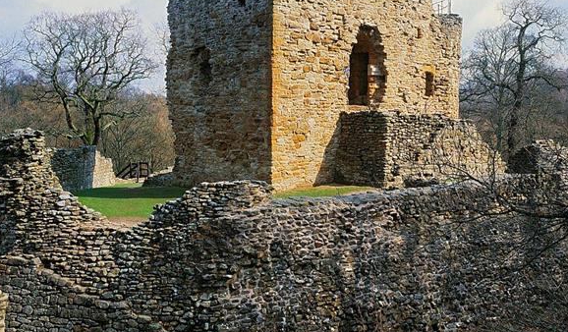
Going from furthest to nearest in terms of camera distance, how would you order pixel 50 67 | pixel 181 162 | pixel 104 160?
pixel 50 67 → pixel 104 160 → pixel 181 162

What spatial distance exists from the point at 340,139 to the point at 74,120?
25.8 m

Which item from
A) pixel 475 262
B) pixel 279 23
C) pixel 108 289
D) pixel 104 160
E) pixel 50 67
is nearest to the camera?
pixel 108 289

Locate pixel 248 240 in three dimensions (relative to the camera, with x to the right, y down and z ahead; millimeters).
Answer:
(-486, 1003, 8099)

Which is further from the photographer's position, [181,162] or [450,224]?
[181,162]

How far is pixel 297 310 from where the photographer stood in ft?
27.0

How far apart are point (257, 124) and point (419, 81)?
521cm

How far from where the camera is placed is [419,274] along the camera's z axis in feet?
30.4

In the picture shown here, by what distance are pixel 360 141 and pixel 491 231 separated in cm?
393

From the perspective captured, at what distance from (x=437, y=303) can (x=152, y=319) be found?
14.3ft

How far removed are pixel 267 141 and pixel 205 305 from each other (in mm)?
5268

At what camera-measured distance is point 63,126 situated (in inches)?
1408

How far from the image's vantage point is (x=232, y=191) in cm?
836

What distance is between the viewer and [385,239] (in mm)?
9050

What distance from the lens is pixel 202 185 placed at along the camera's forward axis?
333 inches

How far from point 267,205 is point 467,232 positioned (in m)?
3.77

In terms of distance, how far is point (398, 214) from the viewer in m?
9.28

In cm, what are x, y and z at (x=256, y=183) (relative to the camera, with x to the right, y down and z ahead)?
(-39, 24, 857)

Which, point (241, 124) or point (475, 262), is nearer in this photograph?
point (475, 262)

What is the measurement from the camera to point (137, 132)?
117ft

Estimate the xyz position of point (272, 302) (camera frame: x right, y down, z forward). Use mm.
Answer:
(-153, 1847, 8146)

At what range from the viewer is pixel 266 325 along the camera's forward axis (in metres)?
8.04

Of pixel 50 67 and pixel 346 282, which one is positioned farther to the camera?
pixel 50 67
